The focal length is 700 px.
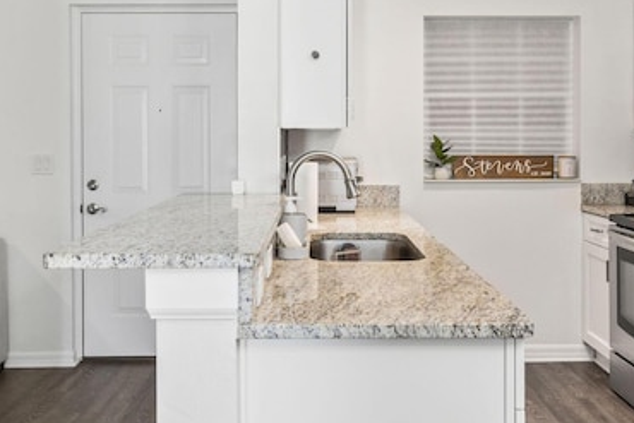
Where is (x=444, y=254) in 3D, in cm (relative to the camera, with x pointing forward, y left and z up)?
(227, -41, -14)

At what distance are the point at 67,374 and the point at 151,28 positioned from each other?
6.42ft

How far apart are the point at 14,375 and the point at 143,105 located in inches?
63.8

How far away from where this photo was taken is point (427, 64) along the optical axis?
398 cm

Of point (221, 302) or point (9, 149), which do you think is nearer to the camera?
point (221, 302)

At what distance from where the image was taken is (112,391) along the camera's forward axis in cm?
357

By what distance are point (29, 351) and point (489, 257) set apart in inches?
104

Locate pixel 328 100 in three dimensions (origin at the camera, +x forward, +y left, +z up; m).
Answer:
(3.09, -0.05, 0.50)

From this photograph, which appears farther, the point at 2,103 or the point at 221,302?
the point at 2,103

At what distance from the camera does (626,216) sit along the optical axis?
3.29m

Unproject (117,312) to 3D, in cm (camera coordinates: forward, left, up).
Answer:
(404, 113, -57)

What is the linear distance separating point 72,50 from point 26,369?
179 cm

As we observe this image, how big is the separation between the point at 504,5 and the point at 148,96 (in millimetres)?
2077

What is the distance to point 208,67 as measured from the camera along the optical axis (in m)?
3.94

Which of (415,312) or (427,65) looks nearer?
(415,312)

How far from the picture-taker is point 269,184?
294cm

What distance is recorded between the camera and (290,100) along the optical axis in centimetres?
308

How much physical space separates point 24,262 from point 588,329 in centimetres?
314

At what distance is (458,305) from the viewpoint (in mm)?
1583

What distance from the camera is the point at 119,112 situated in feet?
13.0

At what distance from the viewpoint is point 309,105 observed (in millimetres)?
3091
